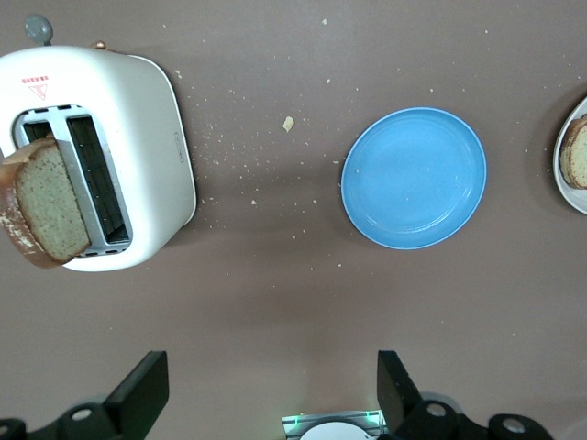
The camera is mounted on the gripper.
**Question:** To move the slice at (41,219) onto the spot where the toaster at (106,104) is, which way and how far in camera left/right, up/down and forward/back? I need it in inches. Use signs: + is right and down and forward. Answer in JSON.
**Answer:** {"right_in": 2, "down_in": -4, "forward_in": 1}

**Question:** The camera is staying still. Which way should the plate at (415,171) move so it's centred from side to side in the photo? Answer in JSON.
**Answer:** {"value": "left"}

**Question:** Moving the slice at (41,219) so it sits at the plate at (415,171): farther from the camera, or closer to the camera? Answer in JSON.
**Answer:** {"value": "farther"}

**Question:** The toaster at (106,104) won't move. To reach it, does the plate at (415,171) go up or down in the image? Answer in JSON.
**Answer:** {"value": "up"}

